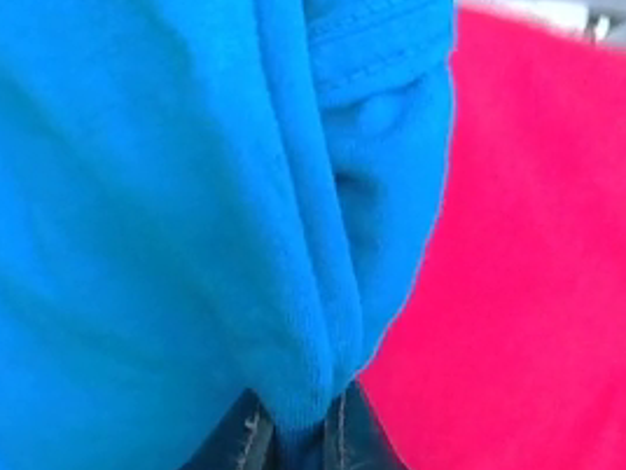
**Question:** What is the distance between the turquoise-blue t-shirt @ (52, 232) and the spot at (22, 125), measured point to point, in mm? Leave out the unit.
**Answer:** 21

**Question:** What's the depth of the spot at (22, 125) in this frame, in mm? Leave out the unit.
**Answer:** 175

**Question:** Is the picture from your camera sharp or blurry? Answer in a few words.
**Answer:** Rather soft and blurry

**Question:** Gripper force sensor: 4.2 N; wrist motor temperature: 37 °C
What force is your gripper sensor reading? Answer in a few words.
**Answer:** 4.2 N

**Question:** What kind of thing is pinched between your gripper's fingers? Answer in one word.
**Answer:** Fabric

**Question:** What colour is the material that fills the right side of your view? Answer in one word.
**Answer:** Pink

